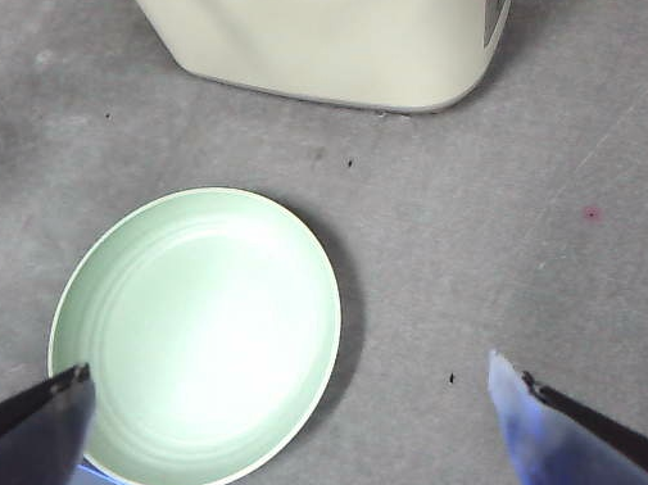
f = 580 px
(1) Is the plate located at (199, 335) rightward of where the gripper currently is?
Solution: nope
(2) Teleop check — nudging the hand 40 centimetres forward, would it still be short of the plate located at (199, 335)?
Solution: nope
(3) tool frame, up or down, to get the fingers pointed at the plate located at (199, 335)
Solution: down
